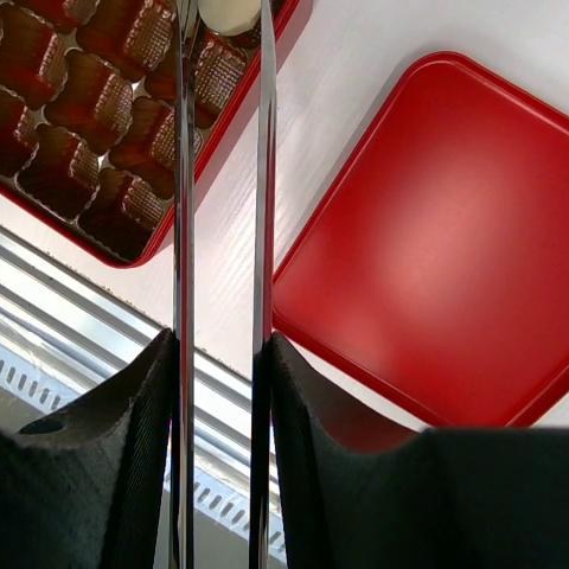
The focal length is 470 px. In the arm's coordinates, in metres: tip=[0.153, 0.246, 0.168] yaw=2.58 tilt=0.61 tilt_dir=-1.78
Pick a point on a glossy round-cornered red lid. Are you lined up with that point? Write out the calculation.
Glossy round-cornered red lid: at (443, 275)
Spot straight below the gripper: (284, 241)
Error right in the picture ≈ 0.095 m
Error up in the picture ≈ -0.016 m
Picture right, in the arm's axes = (cos(yaw), sin(yaw)) = (cos(2.58), sin(2.58)) = (-0.846, 0.533)
Picture up, in the arm's axes = (-sin(yaw), cos(yaw)) = (-0.533, -0.846)
Move = error right * picture right + error up * picture up = 0.095 * (-0.846, 0.533) + (-0.016) * (-0.533, -0.846) = (-0.072, 0.064) m
New position = tip + move = (0.153, 0.246) + (-0.072, 0.064) = (0.081, 0.310) m
Length of the move = sqrt((-0.072)^2 + 0.064^2) = 0.096 m
Lined up (within 0.02 m)? 0.096 >= 0.02, so no
